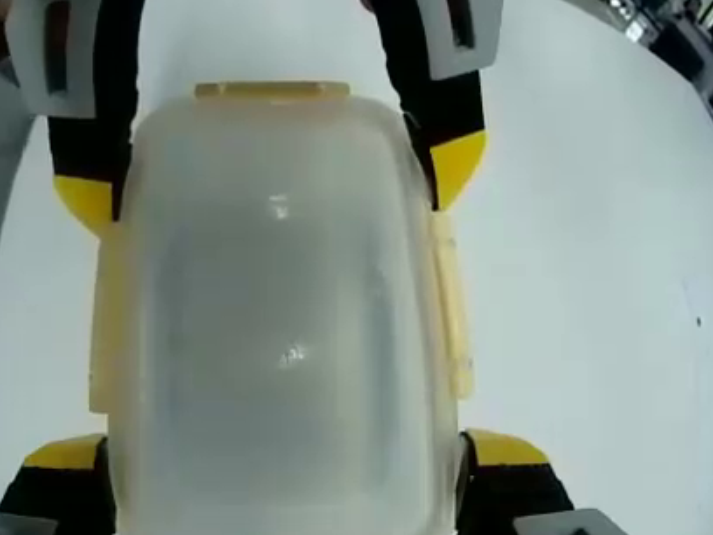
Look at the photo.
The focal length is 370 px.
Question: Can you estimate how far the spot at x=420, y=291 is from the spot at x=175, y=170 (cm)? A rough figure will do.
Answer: 12 centimeters

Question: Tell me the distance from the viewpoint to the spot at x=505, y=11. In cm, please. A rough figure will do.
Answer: 34 centimeters

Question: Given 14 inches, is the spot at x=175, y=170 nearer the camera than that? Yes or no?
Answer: yes

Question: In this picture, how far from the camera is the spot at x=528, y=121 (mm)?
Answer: 267 millimeters

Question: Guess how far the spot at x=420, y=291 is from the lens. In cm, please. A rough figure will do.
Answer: 16 centimeters

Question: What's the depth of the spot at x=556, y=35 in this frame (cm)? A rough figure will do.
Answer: 35 centimeters

